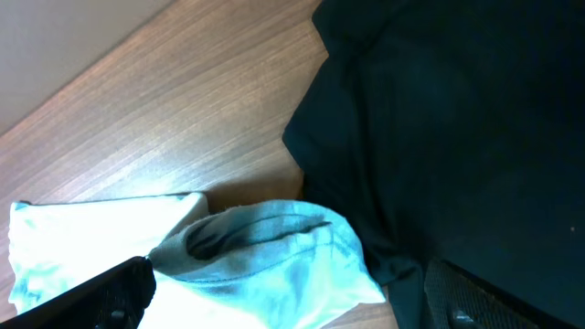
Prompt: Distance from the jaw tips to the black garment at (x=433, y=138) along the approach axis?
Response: About 23.7 cm

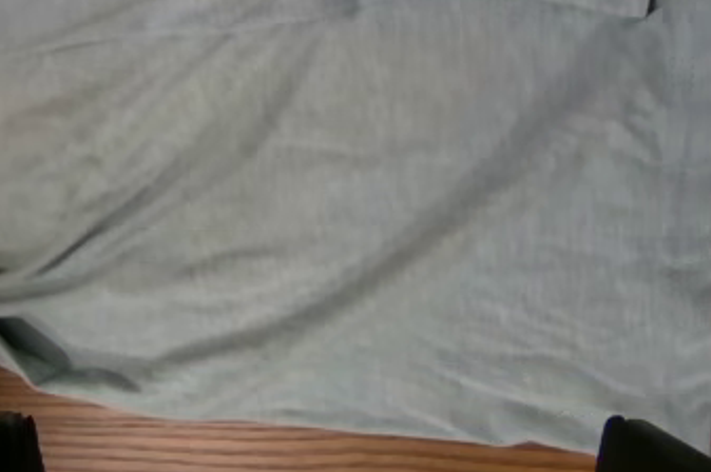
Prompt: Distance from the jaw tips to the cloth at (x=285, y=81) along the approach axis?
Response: About 19.5 cm

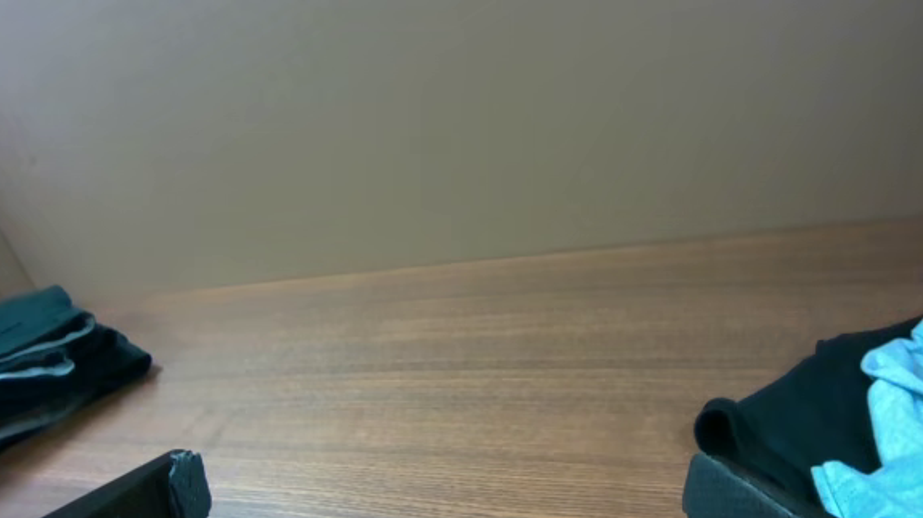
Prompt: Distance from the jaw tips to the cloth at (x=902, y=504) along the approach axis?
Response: About 10.9 cm

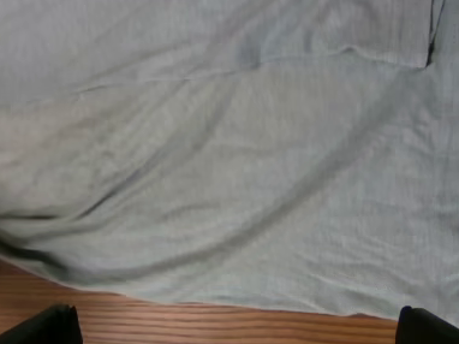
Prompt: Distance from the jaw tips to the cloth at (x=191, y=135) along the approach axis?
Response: About 19.9 cm

